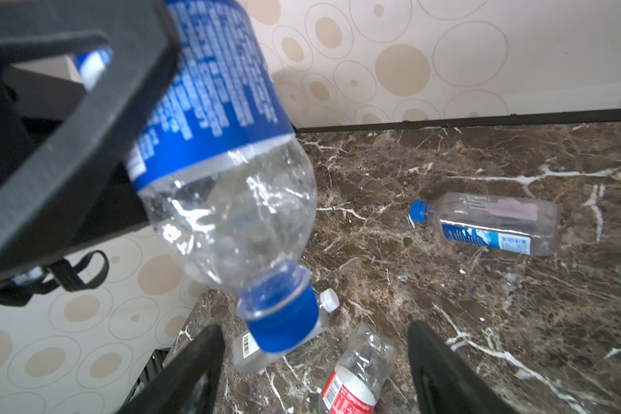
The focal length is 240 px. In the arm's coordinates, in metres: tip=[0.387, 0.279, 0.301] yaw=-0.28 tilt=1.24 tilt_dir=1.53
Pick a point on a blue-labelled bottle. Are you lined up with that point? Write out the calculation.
Blue-labelled bottle: at (226, 165)
Where the gripper would land if lowered vertically: (313, 335)
Offset right in the picture ≈ 0.011 m (measured parallel to the ground, though from here the point appears left of the landing spot)
Offset up in the picture ≈ 0.031 m
Picture right, in the arm's axes = (cos(yaw), sin(yaw)) = (cos(-0.28), sin(-0.28)) = (0.961, -0.276)
Picture up, in the arm's axes = (-sin(yaw), cos(yaw)) = (0.276, 0.961)
Move = offset right × picture right + offset up × picture up = 0.011 × (0.961, -0.276) + 0.031 × (0.276, 0.961) = (0.019, 0.027) m
New position = tip + move = (0.387, 0.279) + (0.019, 0.027) = (0.406, 0.306) m
Distance to move = √(0.019² + 0.027²) = 0.033 m
Lined up (within 0.02 m)? 0.033 ≥ 0.02, so no
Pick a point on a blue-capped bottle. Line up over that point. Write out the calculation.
Blue-capped bottle: at (492, 224)
Where the gripper would land if lowered vertically: (313, 335)
Offset right in the picture ≈ 0.100 m
Offset up in the picture ≈ 0.137 m
Picture right, in the arm's axes = (cos(yaw), sin(yaw)) = (cos(-0.28), sin(-0.28)) = (0.961, -0.276)
Picture up, in the arm's axes = (-sin(yaw), cos(yaw)) = (0.276, 0.961)
Move = offset right × picture right + offset up × picture up = 0.100 × (0.961, -0.276) + 0.137 × (0.276, 0.961) = (0.134, 0.104) m
New position = tip + move = (0.387, 0.279) + (0.134, 0.104) = (0.521, 0.383) m
Distance to move = √(0.134² + 0.104²) = 0.170 m
Lined up before the move (within 0.02 m)? 0.170 ≥ 0.02, so no
